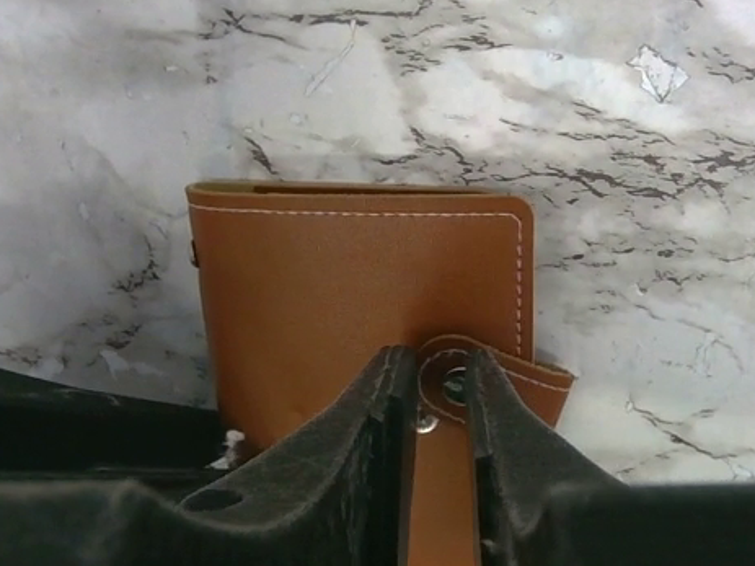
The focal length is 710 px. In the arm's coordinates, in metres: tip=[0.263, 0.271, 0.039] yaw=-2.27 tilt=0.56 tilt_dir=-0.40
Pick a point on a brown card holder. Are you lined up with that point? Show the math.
Brown card holder: pixel (351, 269)
Going straight down, the gripper lands at: (446, 350)
Offset right in the image: about -0.022 m
Offset up in the image: about 0.017 m
Image right, in the arm's axes = (cos(yaw), sin(yaw)) = (cos(-2.27), sin(-2.27)) = (-0.644, -0.765)
Image up, in the arm's axes = (-sin(yaw), cos(yaw)) = (0.765, -0.644)
Move = offset right * image right + offset up * image up = -0.022 * (-0.644, -0.765) + 0.017 * (0.765, -0.644) = (0.027, 0.006) m
Target = tip + move = (0.263, 0.271) + (0.027, 0.006) = (0.290, 0.277) m
Length of the move = sqrt(0.027^2 + 0.006^2) = 0.028 m
Lined up (within 0.02 m)? 0.028 >= 0.02, so no
